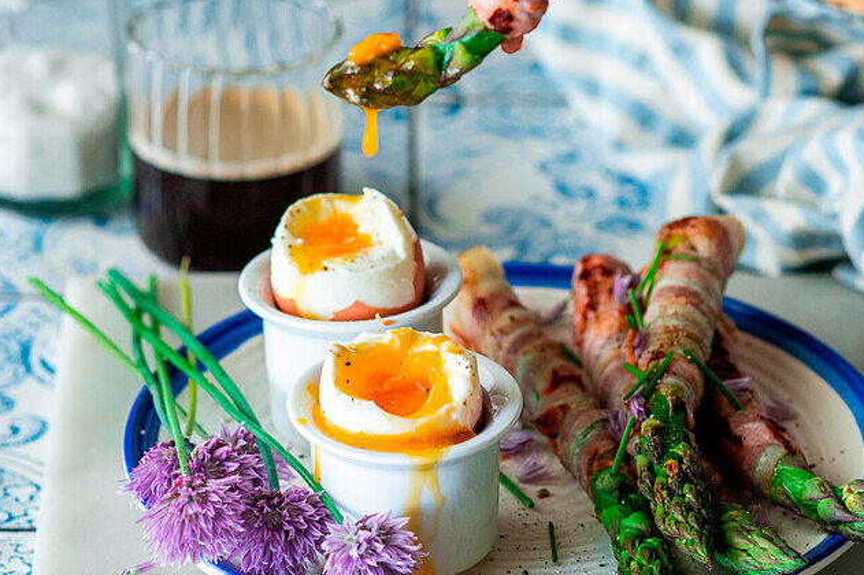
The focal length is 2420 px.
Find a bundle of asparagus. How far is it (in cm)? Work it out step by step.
Location: (663, 410)
Edges: (482, 248), (803, 564)
Size in pixels = √((803 - 482)² + (564 - 248)²) = 450 px
Actual size ≈ 13.7 cm
Distance = focal length × actual size / size in pixels = 2420 × 13.7 / 450 = 73.7 cm
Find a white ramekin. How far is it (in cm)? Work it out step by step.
Location: (421, 479)
Edges: (296, 431), (499, 497)
Size in pixels = √((499 - 296)² + (497 - 431)²) = 213 px
Actual size ≈ 6.0 cm
Distance = focal length × actual size / size in pixels = 2420 × 6.0 / 213 = 68.2 cm
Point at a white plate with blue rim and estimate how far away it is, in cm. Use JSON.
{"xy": [582, 545], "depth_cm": 72.1}
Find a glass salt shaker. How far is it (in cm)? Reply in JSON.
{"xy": [45, 47], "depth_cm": 95.4}
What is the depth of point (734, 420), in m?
0.740
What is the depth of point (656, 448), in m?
0.704
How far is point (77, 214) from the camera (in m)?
0.956
